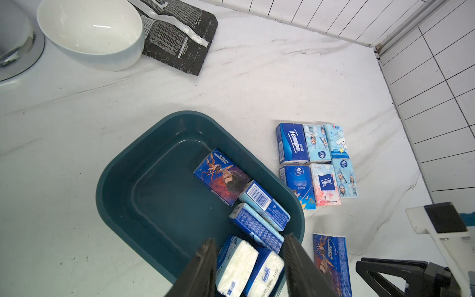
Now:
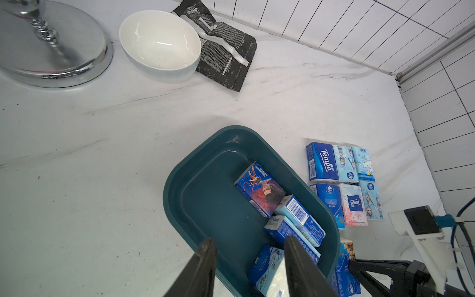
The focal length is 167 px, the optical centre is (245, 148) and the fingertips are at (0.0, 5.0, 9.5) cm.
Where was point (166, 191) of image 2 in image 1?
[100, 189]
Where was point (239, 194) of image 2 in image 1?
[200, 184]
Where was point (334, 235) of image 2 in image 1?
[299, 217]
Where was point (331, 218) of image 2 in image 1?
[296, 200]
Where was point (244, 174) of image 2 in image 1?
[202, 163]
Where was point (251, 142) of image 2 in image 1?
[207, 128]
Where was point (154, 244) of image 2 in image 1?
[104, 246]
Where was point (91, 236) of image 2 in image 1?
[28, 246]
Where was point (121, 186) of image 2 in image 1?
[62, 188]
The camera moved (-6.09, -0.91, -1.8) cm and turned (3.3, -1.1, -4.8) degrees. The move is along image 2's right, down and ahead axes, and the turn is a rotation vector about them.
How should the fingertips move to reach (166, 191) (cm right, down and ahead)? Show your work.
Match in image 1: (100, 189)
Lens distortion: small
Without the rotation = (100, 189) rotated by (-3.3, 1.1, 4.8) degrees = (100, 186)
Shift in x = 100 - 166 = -66 px
Pixels from centre = 100 - 245 = -145 px
Depth = (focal length * move right - pixels from centre * move ahead) / shift = (167 * (-6.09) - (-145) * (-1.8)) / (-66) = (-1017.03 - 261) / (-66) = -1278.03 / (-66) = 19.4 cm
Right of the camera ≈ -9.2 cm
Down from the camera ≈ 4.7 cm
Offset = (right, down, depth) - fingertips = (-9.2, 4.7, 19.4) - (0.0, 5.0, 9.5) = (-9.2, -0.3, 9.9) cm
Between the fingers? no
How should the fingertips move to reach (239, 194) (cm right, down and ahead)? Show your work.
Match in image 1: (200, 184)
Lens distortion: small
Without the rotation = (200, 184) rotated by (-3.3, 1.1, 4.8) degrees = (200, 190)
Shift in x = 200 - 239 = -39 px
Pixels from centre = 200 - 245 = -45 px
Depth = (focal length * move right - pixels from centre * move ahead) / shift = (167 * (-6.09) - (-45) * (-1.8)) / (-39) = (-1017.03 - 81) / (-39) = -1098.03 / (-39) = 28.2 cm
Right of the camera ≈ -1.0 cm
Down from the camera ≈ 7.2 cm
Offset = (right, down, depth) - fingertips = (-1.0, 7.2, 28.2) - (0.0, 5.0, 9.5) = (-1.0, 2.2, 18.7) cm
Between the fingers? no
